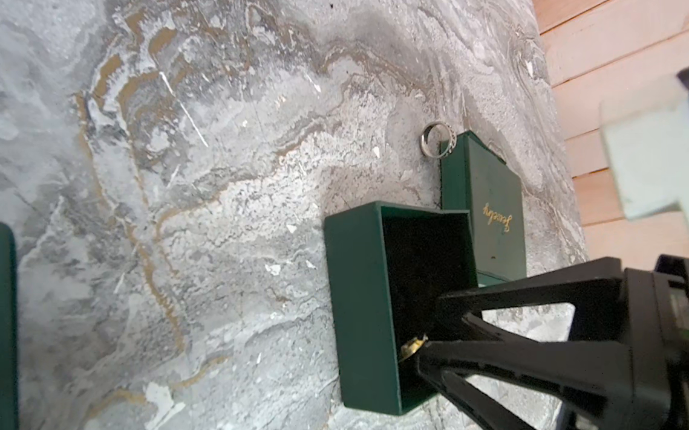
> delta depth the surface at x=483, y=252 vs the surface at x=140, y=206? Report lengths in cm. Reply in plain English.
Seen from the camera, the surface at x=483, y=252 lies further off than the surface at x=140, y=206 by about 11.4 centimetres.
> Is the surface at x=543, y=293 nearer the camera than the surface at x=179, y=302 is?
nope
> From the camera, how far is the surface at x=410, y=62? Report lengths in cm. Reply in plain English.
The surface at x=410, y=62 is at a depth of 26.7 centimetres.
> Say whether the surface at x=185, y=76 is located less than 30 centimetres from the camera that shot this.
yep
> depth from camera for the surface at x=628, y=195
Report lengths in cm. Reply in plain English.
The camera sees the surface at x=628, y=195 at a depth of 10.3 centimetres.
